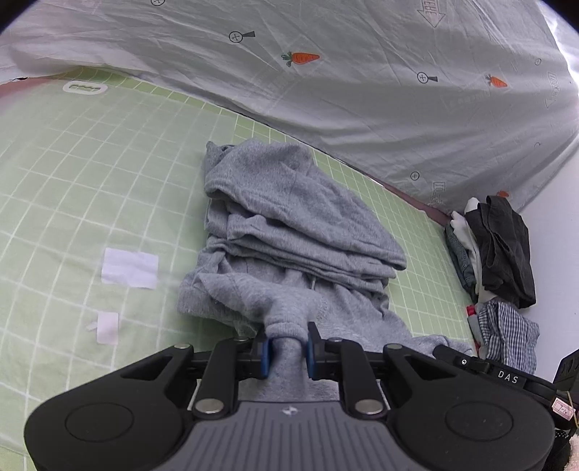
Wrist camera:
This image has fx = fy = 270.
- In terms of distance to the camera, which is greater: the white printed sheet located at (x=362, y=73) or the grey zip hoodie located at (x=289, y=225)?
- the white printed sheet
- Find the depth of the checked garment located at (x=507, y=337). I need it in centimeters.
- approximately 48.2 cm
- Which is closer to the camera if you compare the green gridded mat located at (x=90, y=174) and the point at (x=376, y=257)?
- the green gridded mat located at (x=90, y=174)
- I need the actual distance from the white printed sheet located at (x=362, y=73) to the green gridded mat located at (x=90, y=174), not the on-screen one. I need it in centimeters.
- approximately 53.9 cm
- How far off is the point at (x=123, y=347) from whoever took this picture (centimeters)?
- approximately 19.4 cm
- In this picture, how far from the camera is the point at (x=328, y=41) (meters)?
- approximately 0.400 m
